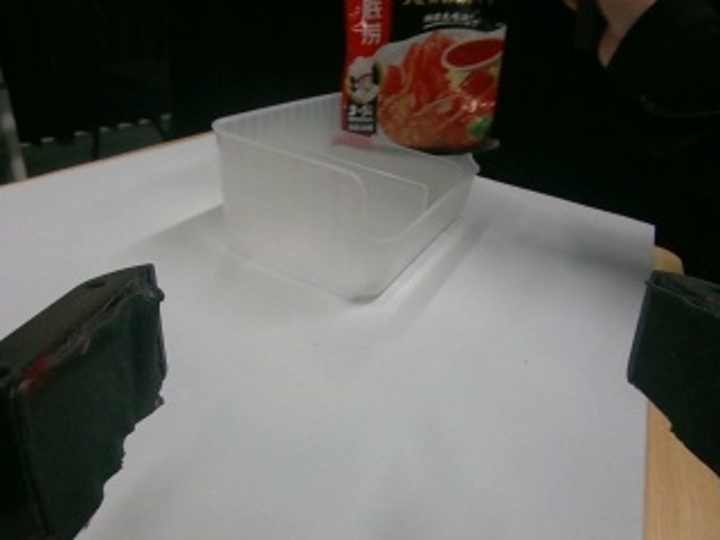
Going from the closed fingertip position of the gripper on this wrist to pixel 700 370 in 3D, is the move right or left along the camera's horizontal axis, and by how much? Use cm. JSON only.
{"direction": "right", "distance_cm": 4.7}

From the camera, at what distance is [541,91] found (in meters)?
0.607

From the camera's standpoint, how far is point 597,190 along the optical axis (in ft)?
2.006

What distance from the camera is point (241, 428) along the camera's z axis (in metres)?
0.231

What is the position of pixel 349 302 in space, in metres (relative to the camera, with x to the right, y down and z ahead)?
(-0.007, 0.022, 0.333)

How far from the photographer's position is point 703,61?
0.345 metres

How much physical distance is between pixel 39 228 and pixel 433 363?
30.4 cm

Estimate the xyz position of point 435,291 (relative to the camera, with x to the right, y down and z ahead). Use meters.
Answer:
(0.055, 0.016, 0.360)

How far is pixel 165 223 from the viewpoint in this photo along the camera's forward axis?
1.290 ft

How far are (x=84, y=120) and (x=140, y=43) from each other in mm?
460

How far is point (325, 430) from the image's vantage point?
0.237 metres

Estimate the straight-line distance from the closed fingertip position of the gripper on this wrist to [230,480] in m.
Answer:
0.139

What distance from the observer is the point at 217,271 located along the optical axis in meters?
0.343

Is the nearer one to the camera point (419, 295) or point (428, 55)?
point (419, 295)

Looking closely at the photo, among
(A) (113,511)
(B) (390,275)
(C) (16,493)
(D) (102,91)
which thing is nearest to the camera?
(C) (16,493)

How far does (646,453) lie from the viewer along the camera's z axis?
0.253 m

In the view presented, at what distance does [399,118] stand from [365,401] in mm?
282

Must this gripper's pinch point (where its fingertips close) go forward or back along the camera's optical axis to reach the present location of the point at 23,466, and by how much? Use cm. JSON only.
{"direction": "back", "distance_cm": 5.6}

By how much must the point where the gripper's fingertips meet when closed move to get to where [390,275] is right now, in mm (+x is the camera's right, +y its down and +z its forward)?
(13, -4, 225)

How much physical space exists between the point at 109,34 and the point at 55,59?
26.4 cm

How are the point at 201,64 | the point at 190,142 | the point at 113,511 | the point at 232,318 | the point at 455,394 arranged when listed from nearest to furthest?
the point at 113,511, the point at 455,394, the point at 232,318, the point at 190,142, the point at 201,64

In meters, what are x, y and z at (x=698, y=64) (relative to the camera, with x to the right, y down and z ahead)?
(0.240, -0.146, 0.348)

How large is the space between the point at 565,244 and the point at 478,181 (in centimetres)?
15.8

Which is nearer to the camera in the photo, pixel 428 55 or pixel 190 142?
pixel 428 55

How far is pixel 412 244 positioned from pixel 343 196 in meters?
0.084

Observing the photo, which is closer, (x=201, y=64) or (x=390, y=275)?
(x=390, y=275)

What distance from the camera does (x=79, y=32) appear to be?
2159 millimetres
